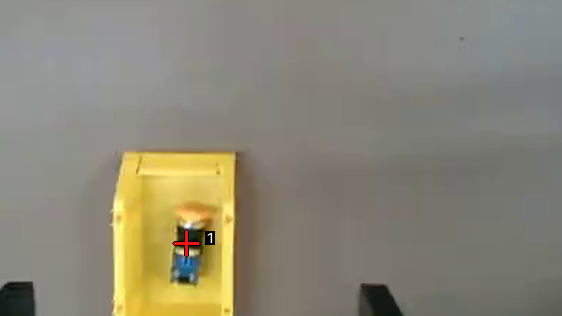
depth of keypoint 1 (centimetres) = 56.6
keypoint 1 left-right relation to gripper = left
